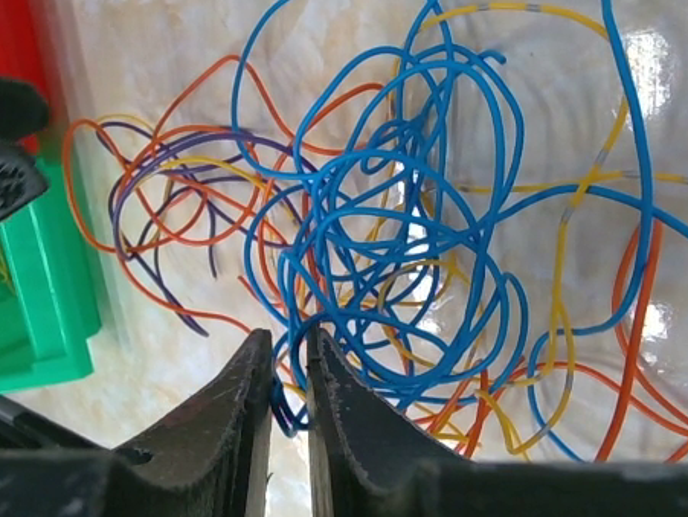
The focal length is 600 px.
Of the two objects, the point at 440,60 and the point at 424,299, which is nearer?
the point at 440,60

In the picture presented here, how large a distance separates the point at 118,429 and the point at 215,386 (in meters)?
0.32

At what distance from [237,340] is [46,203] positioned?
118 millimetres

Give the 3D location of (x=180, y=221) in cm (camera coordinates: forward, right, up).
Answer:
(26.7, -7.4, 1.7)

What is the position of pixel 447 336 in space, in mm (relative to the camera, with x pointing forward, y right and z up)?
(199, 34, -26)

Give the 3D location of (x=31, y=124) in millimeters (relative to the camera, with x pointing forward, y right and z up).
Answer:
(184, -100, 43)

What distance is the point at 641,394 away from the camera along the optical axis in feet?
0.55

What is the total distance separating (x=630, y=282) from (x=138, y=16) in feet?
0.69

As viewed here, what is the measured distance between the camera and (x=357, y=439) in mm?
81

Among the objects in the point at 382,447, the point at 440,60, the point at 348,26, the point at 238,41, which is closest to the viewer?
the point at 382,447

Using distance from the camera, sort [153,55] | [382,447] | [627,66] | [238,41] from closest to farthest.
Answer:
[382,447] → [627,66] → [238,41] → [153,55]

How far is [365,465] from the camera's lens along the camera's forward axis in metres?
0.07

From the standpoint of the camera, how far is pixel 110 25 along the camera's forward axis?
254mm

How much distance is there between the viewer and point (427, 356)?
0.20 metres

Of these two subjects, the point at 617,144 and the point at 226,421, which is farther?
the point at 617,144

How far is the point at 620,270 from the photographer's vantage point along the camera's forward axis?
16.0cm

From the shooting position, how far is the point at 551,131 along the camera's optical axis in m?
0.16

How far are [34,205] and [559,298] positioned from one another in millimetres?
240

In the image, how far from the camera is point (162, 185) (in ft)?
0.88

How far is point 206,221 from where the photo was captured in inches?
10.07

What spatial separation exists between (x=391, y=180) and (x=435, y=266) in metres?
0.03

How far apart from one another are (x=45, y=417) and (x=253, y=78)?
37.2 centimetres
